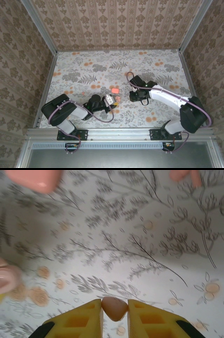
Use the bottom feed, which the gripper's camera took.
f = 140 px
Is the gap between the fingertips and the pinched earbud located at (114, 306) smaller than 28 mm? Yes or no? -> yes
